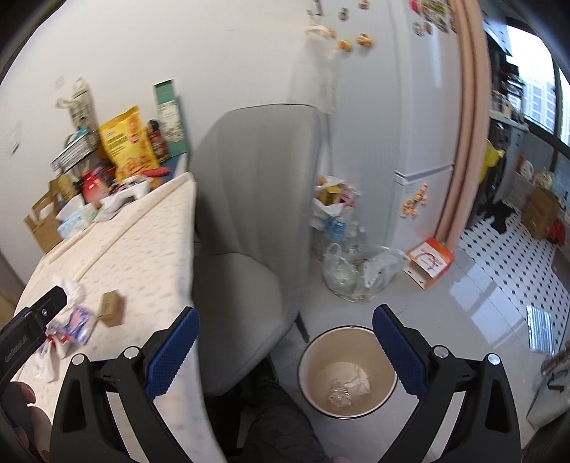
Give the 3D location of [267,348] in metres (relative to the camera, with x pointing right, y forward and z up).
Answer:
(-0.045, 0.504, -0.260)

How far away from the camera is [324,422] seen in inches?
24.37

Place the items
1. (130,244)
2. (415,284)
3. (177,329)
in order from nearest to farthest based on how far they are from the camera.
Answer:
(177,329), (130,244), (415,284)

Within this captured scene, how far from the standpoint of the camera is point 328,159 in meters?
1.165

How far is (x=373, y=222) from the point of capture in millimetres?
1030

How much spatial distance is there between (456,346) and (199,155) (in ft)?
4.371

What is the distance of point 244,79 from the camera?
30.86 inches

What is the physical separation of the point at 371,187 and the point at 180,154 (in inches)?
34.93

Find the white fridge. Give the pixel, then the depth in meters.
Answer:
(420,107), 0.552 meters

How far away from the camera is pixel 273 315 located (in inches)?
21.68

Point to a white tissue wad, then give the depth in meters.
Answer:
(352, 379), 0.582 meters

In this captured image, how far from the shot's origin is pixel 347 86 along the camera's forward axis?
0.753 m

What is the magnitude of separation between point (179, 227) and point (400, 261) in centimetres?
86.1

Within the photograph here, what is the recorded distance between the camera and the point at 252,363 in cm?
47.9

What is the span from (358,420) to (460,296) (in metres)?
0.845

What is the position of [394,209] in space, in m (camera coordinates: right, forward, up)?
(0.473, 0.850, 0.151)

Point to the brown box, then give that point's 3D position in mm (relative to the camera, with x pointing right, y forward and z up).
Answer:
(112,308), at (-229, 214, -85)

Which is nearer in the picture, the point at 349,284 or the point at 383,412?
the point at 383,412

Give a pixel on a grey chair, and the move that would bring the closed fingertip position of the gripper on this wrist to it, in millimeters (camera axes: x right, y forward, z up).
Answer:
[249,214], offset (-104, 500, 124)

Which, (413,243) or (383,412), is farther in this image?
(413,243)

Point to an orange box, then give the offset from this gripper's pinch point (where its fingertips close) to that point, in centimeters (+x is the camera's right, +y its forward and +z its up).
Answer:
[429, 262], offset (76.9, 85.6, -5.9)

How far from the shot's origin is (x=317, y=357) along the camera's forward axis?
552 millimetres
